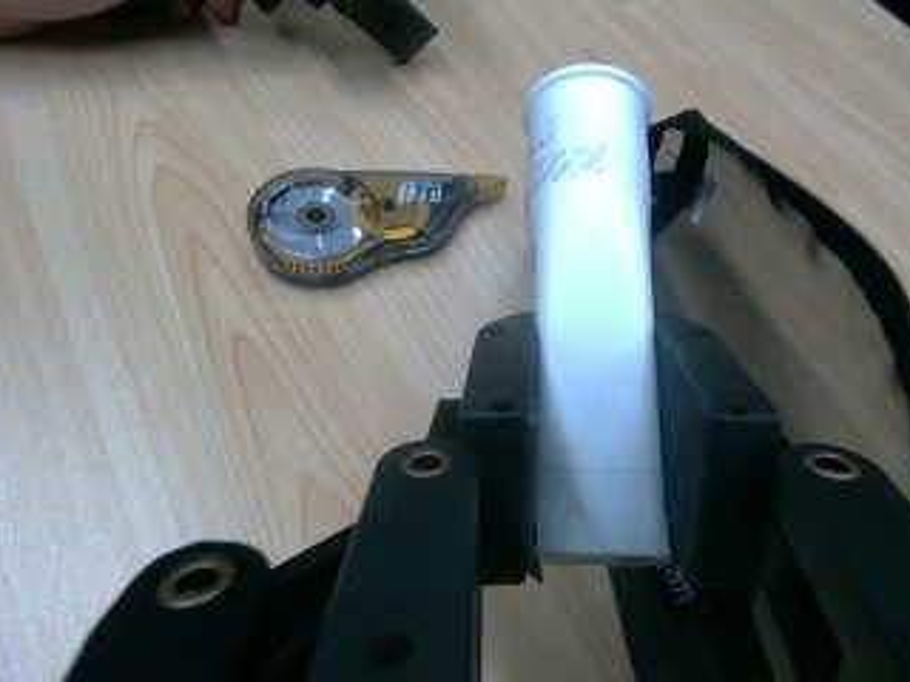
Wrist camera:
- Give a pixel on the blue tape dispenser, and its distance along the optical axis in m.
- The camera can't see the blue tape dispenser from here.
- Any correction tape dispenser in view? Return a boolean.
- true
